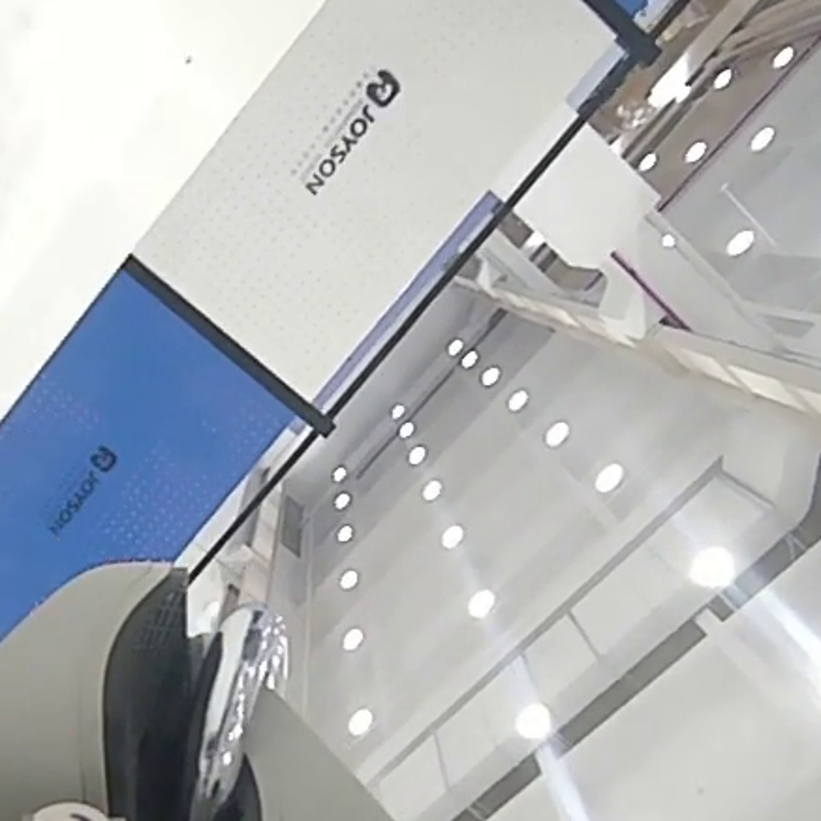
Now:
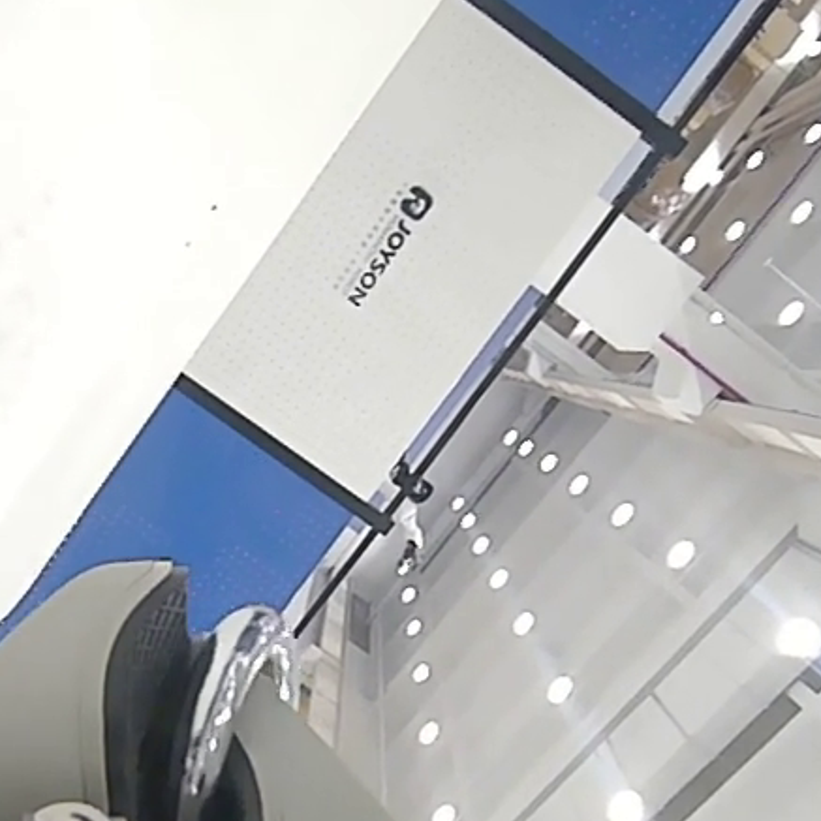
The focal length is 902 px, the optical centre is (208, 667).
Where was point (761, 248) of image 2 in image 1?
[719, 172]
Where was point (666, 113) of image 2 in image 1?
[643, 19]
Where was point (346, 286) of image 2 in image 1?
[304, 172]
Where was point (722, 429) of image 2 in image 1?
[661, 355]
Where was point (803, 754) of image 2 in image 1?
[703, 678]
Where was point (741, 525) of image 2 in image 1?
[669, 452]
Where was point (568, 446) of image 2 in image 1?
[511, 360]
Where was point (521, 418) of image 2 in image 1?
[467, 327]
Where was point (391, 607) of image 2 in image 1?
[324, 512]
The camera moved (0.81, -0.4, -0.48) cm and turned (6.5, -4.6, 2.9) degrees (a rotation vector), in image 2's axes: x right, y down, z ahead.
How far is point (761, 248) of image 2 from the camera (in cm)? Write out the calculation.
Match in image 1: (719, 172)
Lens distortion: too large to triangulate
Depth ≈ 1055.9 cm
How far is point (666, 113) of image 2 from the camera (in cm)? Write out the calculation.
Match in image 1: (643, 19)
Lens distortion: too large to triangulate
Depth ≈ 263.4 cm
